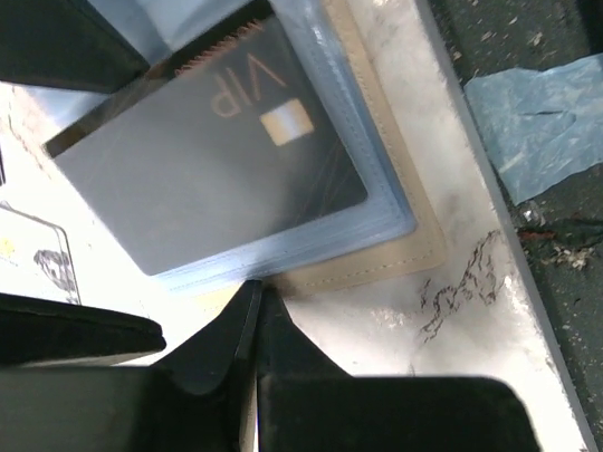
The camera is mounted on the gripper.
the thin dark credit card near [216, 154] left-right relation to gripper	left
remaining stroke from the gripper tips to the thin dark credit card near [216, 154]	16 mm
